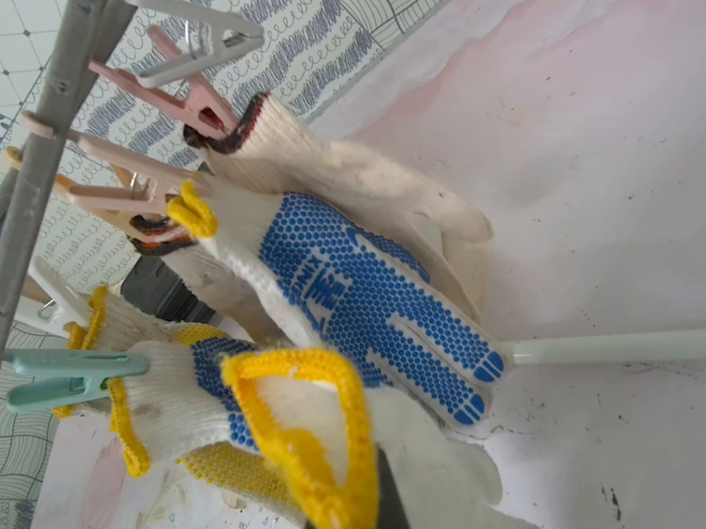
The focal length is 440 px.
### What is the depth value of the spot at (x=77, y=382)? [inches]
8.6 in

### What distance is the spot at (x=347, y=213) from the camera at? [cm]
22.4 cm

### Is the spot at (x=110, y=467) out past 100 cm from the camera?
no

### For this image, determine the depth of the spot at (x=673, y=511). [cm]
21.3 cm

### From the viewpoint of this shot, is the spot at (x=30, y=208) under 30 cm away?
yes

